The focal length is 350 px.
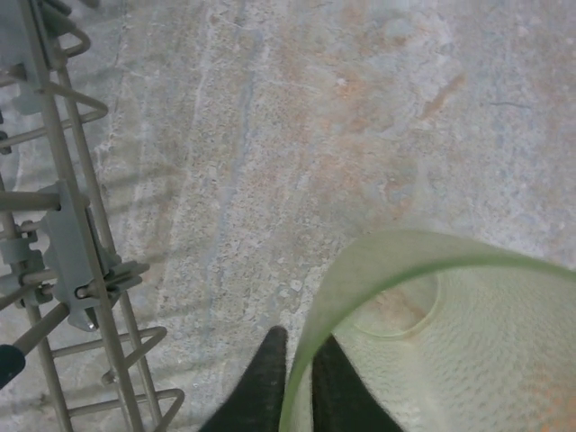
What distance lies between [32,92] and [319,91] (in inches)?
4.82

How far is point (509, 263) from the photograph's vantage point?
0.579 ft

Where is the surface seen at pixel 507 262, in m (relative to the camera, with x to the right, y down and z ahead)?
(0.109, 0.023, 0.177)

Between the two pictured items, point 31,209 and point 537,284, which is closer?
point 31,209

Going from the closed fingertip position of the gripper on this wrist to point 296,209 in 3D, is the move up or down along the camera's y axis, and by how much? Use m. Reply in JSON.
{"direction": "up", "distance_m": 0.038}

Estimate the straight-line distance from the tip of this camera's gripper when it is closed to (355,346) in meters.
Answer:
0.098

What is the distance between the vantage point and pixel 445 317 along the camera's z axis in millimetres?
179

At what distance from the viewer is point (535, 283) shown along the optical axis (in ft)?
0.578

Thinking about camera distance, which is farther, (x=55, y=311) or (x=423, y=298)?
(x=423, y=298)

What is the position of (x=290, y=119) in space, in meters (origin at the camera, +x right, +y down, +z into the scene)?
(-0.001, -0.050, 0.182)

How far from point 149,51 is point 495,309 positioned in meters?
0.224

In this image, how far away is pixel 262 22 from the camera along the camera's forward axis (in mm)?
182

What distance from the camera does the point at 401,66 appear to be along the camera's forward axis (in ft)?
0.582

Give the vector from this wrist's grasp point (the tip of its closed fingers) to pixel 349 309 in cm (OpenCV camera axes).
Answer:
(2.7, 1.2, 8.3)

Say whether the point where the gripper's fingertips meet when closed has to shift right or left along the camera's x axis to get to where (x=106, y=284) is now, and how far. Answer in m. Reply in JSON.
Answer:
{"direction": "left", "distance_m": 0.061}

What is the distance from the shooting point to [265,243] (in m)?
0.185

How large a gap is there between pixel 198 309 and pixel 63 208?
101mm

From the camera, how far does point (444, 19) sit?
0.575 ft

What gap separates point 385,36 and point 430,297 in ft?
0.442

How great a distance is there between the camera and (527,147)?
0.572 ft

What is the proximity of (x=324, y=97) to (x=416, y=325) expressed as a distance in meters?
0.126

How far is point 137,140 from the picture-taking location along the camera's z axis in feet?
0.618

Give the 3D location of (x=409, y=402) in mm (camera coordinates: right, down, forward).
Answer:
(62, 97, 181)

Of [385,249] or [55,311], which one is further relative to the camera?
[385,249]

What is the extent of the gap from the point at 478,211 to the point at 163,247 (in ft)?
0.541
